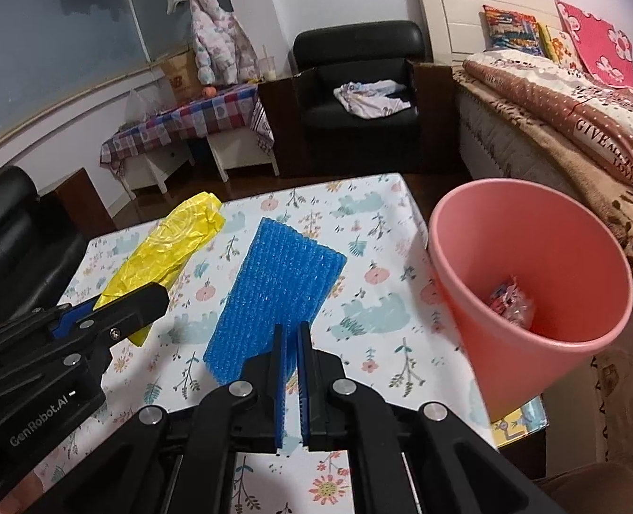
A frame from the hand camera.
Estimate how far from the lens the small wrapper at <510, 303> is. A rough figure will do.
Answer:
Somewhere near 0.30 meters.
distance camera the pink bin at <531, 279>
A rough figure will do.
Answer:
It's about 0.31 meters away.
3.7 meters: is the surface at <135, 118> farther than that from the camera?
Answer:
No
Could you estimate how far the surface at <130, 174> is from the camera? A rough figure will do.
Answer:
About 1.73 meters.
